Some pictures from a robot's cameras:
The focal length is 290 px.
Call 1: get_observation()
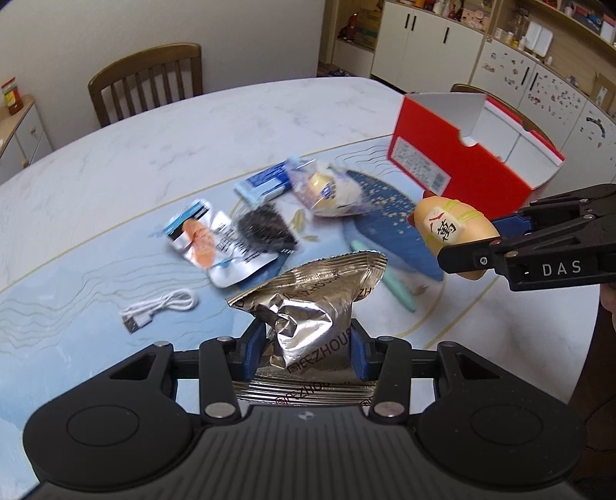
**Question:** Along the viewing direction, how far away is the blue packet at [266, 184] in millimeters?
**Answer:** 319 millimeters.

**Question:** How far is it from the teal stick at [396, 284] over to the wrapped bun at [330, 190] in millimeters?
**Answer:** 112 millimeters.

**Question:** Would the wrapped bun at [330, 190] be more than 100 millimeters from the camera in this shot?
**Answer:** Yep.

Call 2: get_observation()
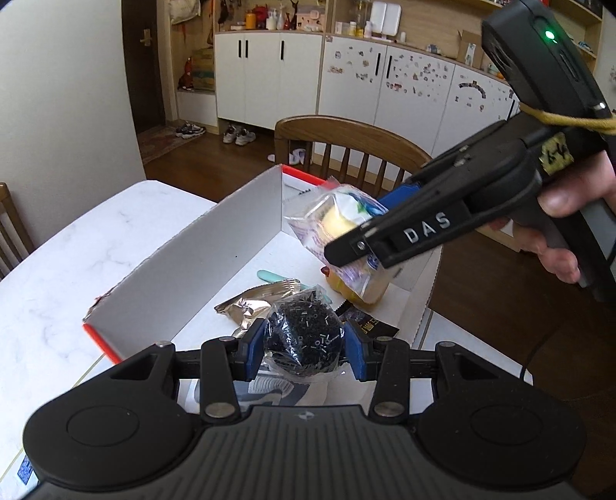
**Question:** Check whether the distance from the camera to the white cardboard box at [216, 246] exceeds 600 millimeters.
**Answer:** Nope.

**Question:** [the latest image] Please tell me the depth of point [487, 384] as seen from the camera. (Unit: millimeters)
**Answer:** 61 millimeters.

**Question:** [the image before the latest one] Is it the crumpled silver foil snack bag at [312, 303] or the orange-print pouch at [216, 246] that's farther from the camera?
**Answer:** The orange-print pouch.

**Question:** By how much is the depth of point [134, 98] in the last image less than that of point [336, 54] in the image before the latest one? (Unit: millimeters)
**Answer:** 441 millimeters.

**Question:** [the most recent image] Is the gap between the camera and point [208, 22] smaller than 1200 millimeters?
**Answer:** Nope.

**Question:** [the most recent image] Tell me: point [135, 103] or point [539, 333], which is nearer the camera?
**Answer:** Point [539, 333].

